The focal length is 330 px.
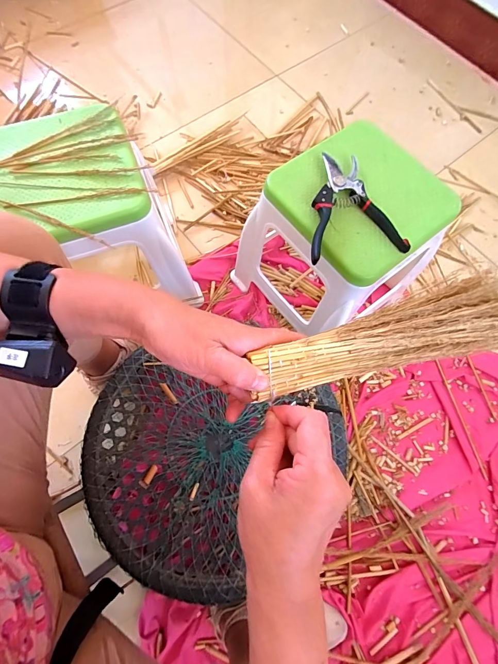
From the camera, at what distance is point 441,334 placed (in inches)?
10.34

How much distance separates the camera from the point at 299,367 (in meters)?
0.253

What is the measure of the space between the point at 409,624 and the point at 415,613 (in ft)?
0.070

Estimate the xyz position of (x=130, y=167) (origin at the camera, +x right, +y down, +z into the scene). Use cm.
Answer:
(-18.2, -25.3, 50.3)

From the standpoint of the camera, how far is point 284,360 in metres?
0.251

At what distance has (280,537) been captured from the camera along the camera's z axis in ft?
0.669

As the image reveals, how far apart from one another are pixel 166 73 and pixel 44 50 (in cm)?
43.6

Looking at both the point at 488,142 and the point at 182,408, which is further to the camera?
the point at 488,142

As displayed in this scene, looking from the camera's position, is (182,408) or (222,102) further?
(222,102)

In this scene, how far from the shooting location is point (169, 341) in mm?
235

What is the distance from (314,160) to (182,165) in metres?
0.524

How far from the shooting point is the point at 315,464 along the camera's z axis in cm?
20.9

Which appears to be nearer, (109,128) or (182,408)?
(182,408)

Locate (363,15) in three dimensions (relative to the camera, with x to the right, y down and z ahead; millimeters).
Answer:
(397, -1094, 1129)

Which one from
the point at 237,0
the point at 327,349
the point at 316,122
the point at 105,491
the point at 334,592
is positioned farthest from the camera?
the point at 237,0

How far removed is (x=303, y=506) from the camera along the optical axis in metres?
0.203

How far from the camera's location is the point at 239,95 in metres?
1.016

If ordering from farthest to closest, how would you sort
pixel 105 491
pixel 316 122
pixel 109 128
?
1. pixel 316 122
2. pixel 109 128
3. pixel 105 491

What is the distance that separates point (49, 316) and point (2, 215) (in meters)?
0.169

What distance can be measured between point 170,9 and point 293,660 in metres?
1.640

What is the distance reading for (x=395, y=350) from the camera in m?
0.263

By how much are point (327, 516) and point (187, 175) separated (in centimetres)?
92.4

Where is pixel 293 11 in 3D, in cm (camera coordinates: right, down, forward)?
(15.5, -111.6, 113.7)
